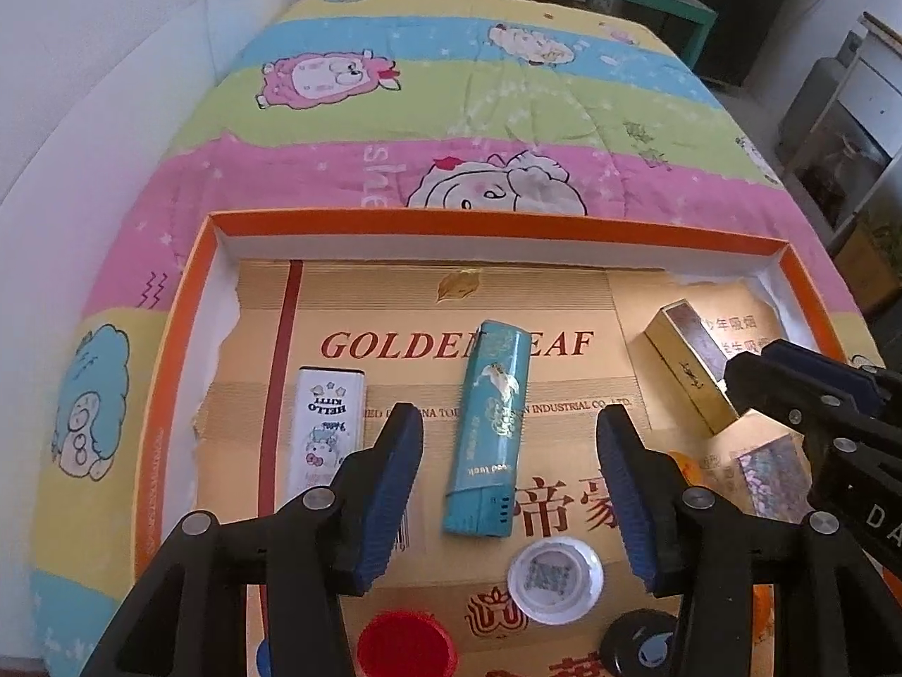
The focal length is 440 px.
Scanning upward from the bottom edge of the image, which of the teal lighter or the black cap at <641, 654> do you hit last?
the teal lighter
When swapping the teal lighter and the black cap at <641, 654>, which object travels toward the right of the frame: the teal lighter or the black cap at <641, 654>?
the teal lighter
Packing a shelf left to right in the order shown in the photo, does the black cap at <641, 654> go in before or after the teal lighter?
after
